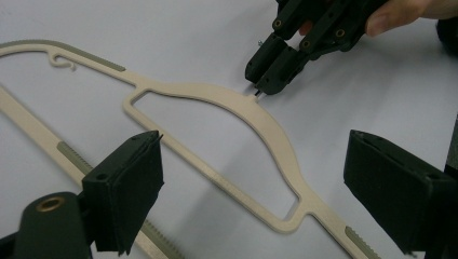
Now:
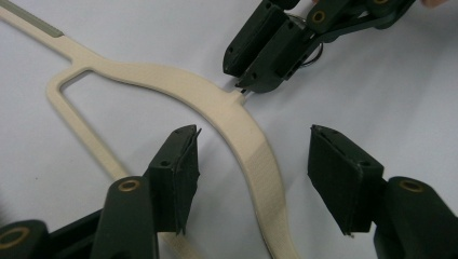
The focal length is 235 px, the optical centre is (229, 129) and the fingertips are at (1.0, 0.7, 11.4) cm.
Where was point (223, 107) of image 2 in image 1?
[244, 105]
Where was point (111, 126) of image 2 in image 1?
[171, 125]
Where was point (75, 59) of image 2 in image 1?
[138, 84]
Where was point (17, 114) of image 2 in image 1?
[106, 121]
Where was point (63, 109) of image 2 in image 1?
[138, 116]
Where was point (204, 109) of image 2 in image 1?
[232, 107]
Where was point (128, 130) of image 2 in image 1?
[183, 127]
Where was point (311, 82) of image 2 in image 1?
[306, 88]
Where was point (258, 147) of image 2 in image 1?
[273, 128]
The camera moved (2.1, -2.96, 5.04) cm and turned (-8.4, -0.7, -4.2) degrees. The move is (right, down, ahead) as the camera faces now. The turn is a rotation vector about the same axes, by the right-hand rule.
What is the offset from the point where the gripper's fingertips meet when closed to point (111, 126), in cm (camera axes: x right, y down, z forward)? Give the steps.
Same point in image 1: (171, 125)
Lens distortion: small
With the camera's turn undone = (171, 125) rotated by (8.4, 0.7, 4.2) degrees = (175, 86)
Parallax in x = 175 - 111 = 64 px
Pixels from centre = 175 - 229 = -54 px
Depth = (focal length × move right - pixels from centre × move ahead) / parallax = (235 × 2.1 - (-54) × 5.04) / 64 = (493.5 - (-272.16)) / 64 = 765.66 / 64 = 12.0 cm
Right of the camera = (x - centre x) × depth / focal length = (111 - 229) × 12.0 / 235 = -6.0 cm
Down from the camera = (y - centre y) × depth / focal length = (126 - 129) × 12.0 / 235 = -0.2 cm
Offset = (right, down, depth) - fingertips = (-6.0, -0.2, 12.0) - (1.0, 0.7, 11.4) = (-7.0, -0.9, 0.6) cm
Is that point where the fingertips would close? no
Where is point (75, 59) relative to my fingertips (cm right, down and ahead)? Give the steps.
Same point in image 1: (138, 84)
Lens distortion: small
With the camera's turn undone = (138, 84) rotated by (8.4, 0.7, 4.2) degrees = (142, 40)
Parallax in x = 142 - 75 = 67 px
Pixels from centre = 142 - 229 = -87 px
Depth = (focal length × move right - pixels from centre × move ahead) / parallax = (235 × 2.1 - (-87) × 5.04) / 67 = (493.5 - (-438.48)) / 67 = 931.98 / 67 = 13.9 cm
Right of the camera = (x - centre x) × depth / focal length = (75 - 229) × 13.9 / 235 = -9.1 cm
Down from the camera = (y - centre y) × depth / focal length = (59 - 129) × 13.9 / 235 = -4.1 cm
Offset = (right, down, depth) - fingertips = (-9.1, -4.1, 13.9) - (1.0, 0.7, 11.4) = (-10.1, -4.8, 2.5) cm
Is that point where the fingertips would close? no
